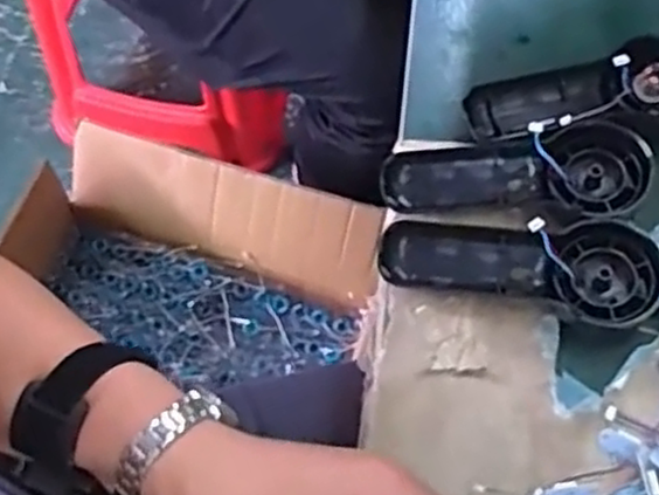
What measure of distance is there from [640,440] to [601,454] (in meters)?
0.021

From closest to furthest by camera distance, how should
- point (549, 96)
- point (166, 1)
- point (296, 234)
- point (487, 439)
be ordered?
point (487, 439) < point (549, 96) < point (166, 1) < point (296, 234)

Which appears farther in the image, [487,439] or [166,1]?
[166,1]

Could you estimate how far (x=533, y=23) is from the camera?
58.0 cm

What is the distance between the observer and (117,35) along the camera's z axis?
1441 mm

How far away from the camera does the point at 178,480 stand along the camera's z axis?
333 mm

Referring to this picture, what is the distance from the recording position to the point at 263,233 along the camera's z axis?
1.006 meters

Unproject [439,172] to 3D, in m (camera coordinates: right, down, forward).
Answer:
(0.067, -0.045, 0.509)

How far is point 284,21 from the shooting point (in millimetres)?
827

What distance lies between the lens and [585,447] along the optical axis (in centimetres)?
44.9

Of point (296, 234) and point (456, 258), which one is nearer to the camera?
point (456, 258)

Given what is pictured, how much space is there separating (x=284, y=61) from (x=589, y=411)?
49.9cm

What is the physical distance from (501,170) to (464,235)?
0.161 feet

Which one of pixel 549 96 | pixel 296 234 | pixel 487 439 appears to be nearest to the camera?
pixel 487 439

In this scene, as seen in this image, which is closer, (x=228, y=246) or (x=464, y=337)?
(x=464, y=337)

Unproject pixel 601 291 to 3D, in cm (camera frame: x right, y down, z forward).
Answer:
(15.1, 2.4, 47.2)

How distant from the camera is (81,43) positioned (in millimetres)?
1436

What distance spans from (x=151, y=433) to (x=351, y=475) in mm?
80

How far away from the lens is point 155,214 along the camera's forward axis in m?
1.030

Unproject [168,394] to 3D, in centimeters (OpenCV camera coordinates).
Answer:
(-6.8, 6.2, 36.2)

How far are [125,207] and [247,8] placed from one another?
33.8cm

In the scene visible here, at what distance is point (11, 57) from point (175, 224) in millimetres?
638

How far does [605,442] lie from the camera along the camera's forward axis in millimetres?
446
